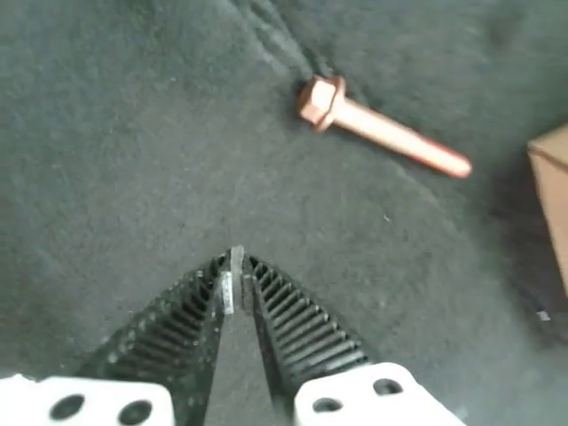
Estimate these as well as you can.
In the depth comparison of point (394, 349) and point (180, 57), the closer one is point (180, 57).
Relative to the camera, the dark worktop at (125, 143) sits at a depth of fifteen centimetres.
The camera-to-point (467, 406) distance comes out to twenty-one centimetres.
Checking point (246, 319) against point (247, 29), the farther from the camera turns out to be point (246, 319).
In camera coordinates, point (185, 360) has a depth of nine centimetres.
